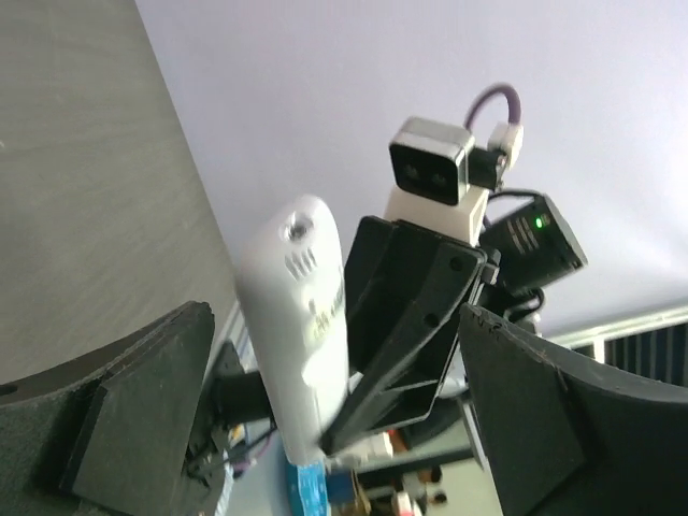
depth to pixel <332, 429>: 0.187m
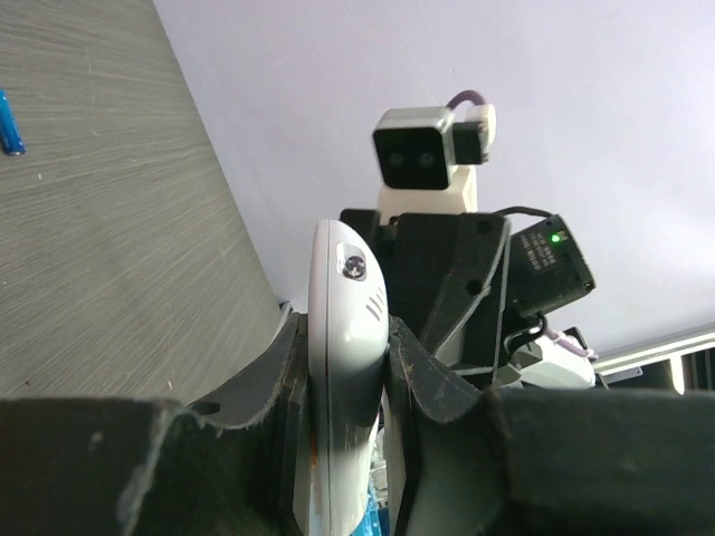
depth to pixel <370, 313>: 0.099m
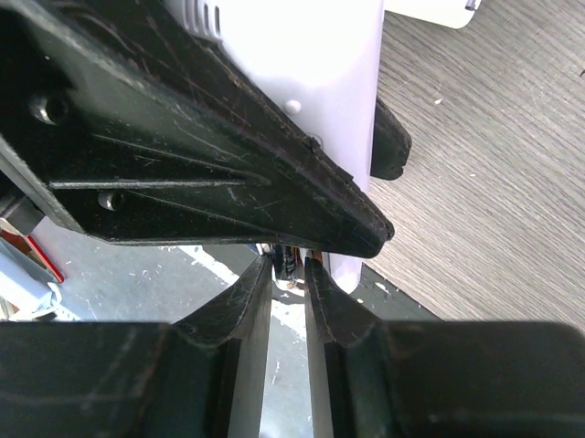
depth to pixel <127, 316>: 0.499m
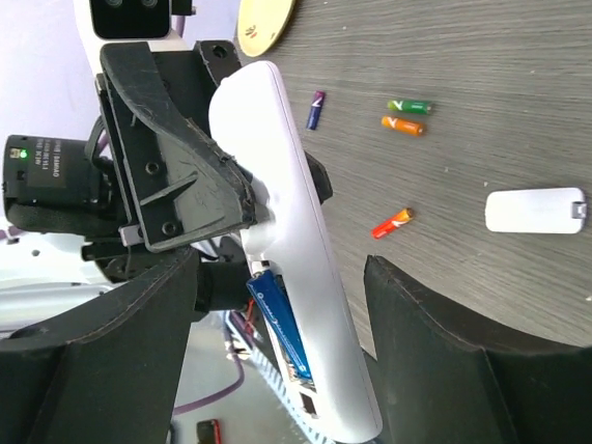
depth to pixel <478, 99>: 0.292m
